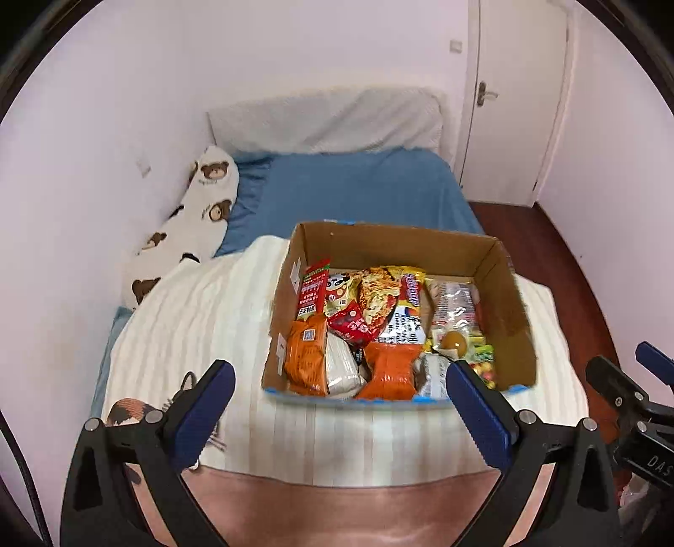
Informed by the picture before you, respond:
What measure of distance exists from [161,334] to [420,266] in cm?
47.4

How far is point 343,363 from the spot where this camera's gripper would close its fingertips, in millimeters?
211

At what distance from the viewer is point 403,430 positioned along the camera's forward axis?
0.31 meters

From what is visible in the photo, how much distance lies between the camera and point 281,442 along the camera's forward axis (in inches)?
11.89

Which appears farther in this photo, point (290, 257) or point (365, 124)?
point (365, 124)

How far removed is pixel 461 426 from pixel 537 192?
92.65 inches

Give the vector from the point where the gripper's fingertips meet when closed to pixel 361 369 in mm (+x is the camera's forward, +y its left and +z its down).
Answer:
(220, -31, 83)

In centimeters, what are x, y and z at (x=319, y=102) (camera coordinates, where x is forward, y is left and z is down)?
(125.8, 12.0, -109.9)

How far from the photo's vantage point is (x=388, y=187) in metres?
1.20

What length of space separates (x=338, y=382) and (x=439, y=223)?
0.90m

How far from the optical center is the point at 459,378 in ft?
0.31

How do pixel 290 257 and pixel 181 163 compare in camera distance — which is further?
pixel 181 163

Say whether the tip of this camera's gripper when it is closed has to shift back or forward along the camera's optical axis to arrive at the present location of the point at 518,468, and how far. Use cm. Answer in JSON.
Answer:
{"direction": "back", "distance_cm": 8.8}

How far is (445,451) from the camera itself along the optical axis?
285 millimetres

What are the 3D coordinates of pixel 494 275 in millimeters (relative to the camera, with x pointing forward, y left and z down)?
(370, -256, -17)

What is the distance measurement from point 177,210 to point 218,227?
27.9cm

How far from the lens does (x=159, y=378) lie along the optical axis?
13.30 inches

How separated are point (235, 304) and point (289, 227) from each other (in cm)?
74.6

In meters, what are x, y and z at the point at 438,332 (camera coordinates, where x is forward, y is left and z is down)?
(0.358, -0.147, 0.069)

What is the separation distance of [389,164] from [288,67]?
2.875 ft

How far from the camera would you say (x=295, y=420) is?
0.32 m

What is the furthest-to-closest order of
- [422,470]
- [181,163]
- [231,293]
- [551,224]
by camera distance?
[551,224]
[181,163]
[231,293]
[422,470]

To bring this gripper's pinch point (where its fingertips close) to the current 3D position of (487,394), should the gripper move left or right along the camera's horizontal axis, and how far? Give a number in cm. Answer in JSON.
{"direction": "right", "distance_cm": 5.4}

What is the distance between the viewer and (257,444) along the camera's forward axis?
29.9 centimetres

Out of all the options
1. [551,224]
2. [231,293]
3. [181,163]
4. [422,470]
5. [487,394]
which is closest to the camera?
[487,394]

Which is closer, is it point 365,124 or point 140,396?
point 140,396

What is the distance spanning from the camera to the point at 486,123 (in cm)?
130.9
